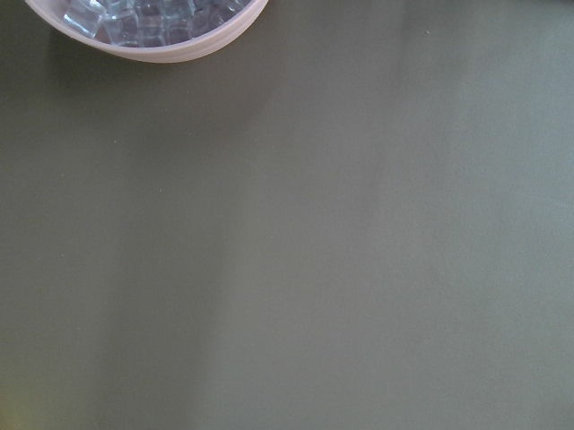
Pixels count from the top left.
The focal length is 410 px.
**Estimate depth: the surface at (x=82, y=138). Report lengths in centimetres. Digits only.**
35.5

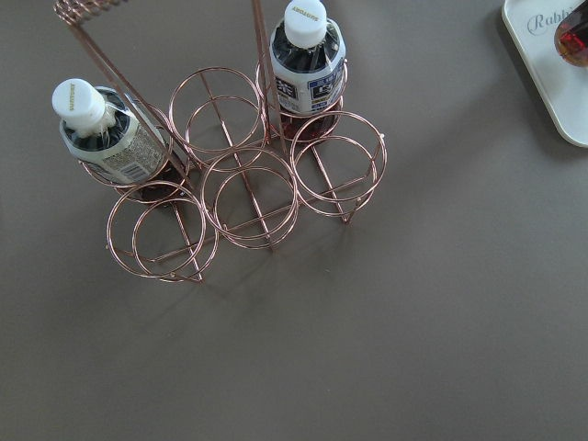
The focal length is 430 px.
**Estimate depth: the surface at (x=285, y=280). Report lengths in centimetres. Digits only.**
47.5

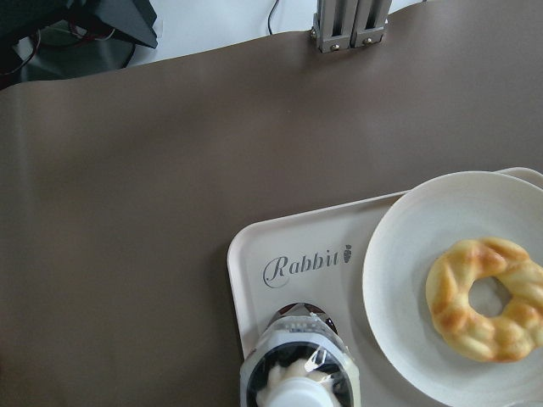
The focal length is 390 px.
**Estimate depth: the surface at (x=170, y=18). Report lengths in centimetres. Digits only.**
54.5

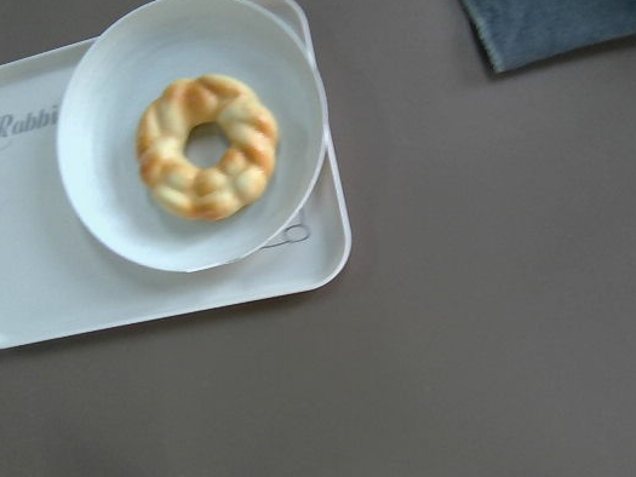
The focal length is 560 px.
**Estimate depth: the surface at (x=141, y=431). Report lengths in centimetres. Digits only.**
40.2

